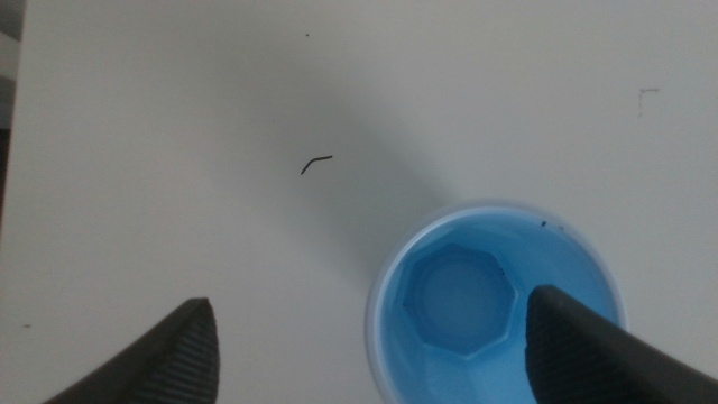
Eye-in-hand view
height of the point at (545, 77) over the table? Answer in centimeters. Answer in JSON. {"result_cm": 0.0}
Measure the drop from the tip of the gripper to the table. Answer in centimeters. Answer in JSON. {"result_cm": 10.3}
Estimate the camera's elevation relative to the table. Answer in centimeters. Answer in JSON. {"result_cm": 22.6}
